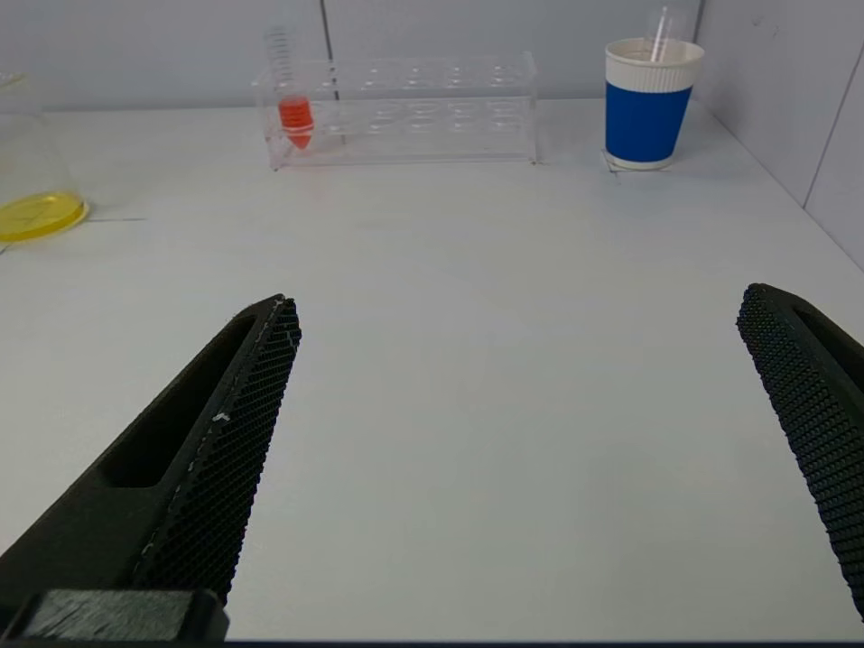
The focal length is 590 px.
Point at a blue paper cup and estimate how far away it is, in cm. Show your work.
Pixel: (647, 84)
Opposite edges: (654, 61), (654, 169)
Apparent span = 169 − 61 = 108 px
Real span ≈ 8.9 cm
Distance from the camera = focal length × real span / apparent span = 590 × 8.9 / 108 = 48.6 cm
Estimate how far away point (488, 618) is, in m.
0.21
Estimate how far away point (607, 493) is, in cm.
25.3
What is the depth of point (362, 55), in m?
0.64
